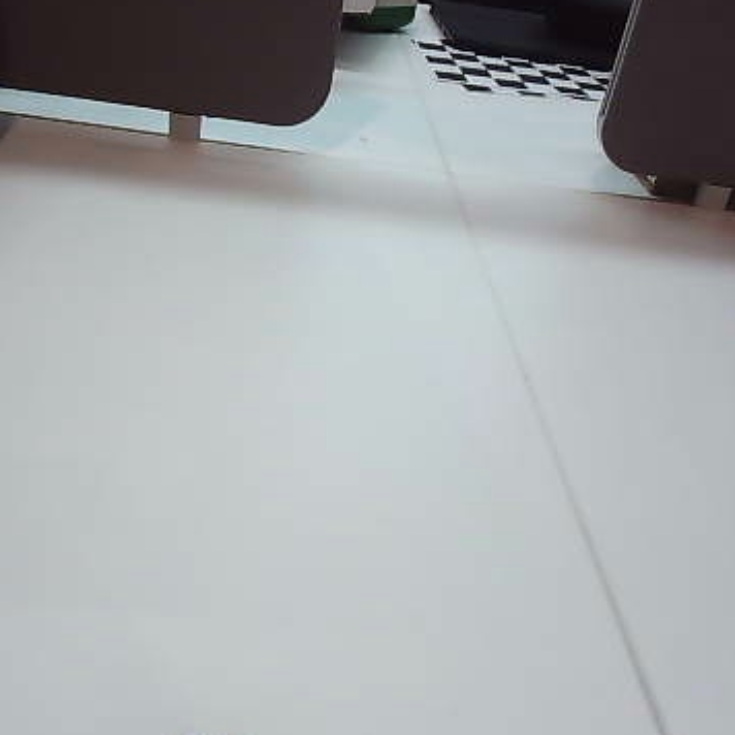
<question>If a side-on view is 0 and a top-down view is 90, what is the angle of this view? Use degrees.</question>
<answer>29</answer>
